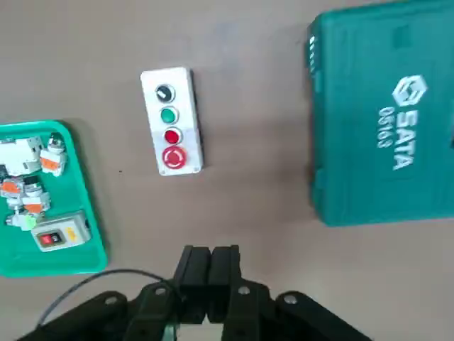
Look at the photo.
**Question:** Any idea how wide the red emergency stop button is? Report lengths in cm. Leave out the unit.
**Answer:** 4.0

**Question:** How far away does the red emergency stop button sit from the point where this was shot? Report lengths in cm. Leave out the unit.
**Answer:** 44.1

